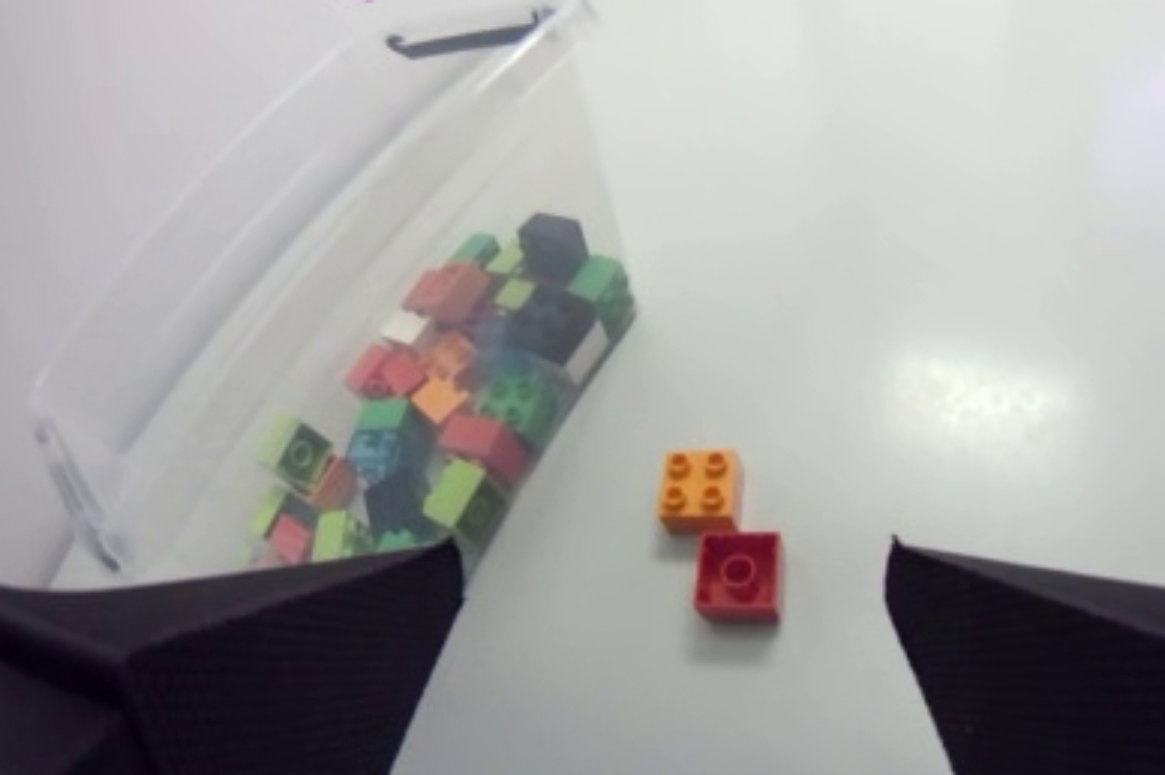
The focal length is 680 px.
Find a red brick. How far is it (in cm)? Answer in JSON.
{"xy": [740, 578], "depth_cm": 26.3}
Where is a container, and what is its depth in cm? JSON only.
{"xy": [190, 286], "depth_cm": 28.6}
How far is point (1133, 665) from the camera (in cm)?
4.8
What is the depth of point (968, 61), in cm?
45.5
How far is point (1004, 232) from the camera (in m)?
0.346
